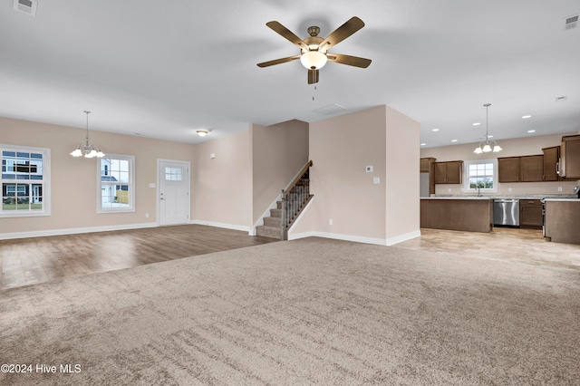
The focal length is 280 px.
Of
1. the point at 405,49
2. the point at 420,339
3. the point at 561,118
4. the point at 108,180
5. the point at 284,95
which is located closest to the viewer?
the point at 420,339

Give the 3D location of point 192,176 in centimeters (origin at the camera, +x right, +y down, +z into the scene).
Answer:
(-323, -56, 934)

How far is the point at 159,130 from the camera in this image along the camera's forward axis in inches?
295

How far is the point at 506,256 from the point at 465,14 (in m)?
3.71

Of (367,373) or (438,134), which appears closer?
(367,373)

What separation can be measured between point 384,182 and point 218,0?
404cm

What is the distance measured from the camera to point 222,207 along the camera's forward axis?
8328 millimetres

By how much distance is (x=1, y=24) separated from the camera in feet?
9.18

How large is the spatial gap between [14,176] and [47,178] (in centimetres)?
56

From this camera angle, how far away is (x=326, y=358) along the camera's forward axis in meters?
1.69

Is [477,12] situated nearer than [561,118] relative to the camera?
Yes

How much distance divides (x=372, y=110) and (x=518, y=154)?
611 centimetres

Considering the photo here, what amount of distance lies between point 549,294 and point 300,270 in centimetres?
258

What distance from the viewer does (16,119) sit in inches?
246

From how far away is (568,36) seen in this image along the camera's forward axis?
9.91ft

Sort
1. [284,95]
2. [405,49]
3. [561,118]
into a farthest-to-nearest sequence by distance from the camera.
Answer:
[561,118]
[284,95]
[405,49]

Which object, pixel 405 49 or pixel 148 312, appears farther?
pixel 405 49

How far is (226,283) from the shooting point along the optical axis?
312 centimetres

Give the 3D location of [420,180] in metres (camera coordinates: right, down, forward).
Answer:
(4.48, -0.42, 9.63)

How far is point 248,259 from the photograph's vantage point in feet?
13.8

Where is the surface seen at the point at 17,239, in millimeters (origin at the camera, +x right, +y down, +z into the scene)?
(-5879, 1008, 6082)

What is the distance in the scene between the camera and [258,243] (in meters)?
5.66

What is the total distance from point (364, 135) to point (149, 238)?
5.13 meters
